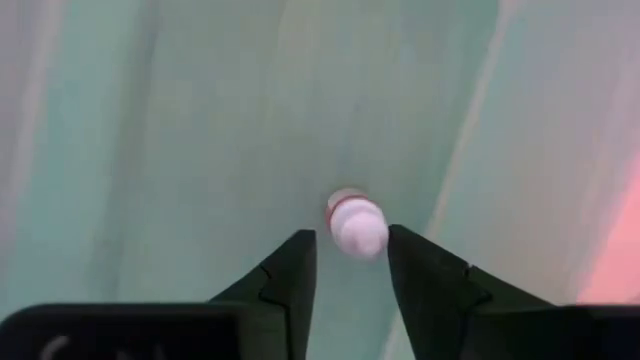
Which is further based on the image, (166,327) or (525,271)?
(525,271)

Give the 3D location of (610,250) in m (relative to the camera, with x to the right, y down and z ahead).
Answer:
(0.126, 0.030, 0.139)

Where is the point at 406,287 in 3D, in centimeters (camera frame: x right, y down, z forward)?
(2.3, 2.9, 8.8)

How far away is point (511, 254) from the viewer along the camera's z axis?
0.453 ft

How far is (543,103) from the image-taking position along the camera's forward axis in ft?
0.436

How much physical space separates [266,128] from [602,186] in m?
0.144

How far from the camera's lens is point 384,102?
13.1 cm

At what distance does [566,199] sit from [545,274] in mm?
34

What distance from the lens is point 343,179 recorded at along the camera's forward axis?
133 millimetres

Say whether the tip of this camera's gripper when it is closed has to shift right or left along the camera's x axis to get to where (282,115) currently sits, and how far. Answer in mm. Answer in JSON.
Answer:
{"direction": "left", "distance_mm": 26}

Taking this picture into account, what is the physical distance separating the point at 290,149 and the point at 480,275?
0.279 feet

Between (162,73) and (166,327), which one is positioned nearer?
(166,327)

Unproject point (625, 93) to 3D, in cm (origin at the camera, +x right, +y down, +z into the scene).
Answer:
(12.7, -3.7, 13.4)

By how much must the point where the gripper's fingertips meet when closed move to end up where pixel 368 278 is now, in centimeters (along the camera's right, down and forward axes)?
(0.9, 2.2, 2.8)

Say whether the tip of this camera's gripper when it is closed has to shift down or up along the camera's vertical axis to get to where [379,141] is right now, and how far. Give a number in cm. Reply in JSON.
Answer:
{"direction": "up", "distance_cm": 3.5}

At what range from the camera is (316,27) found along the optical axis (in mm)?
128

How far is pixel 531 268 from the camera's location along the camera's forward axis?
0.455 feet

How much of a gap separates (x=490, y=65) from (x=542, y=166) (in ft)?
0.157

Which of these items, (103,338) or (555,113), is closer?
(103,338)

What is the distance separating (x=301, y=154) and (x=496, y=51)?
9.0 centimetres

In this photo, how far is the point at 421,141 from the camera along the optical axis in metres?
0.133

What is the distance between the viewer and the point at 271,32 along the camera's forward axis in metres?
0.127

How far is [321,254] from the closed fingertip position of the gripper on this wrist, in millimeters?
31

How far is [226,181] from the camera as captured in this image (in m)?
0.132

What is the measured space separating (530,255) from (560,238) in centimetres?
1.5
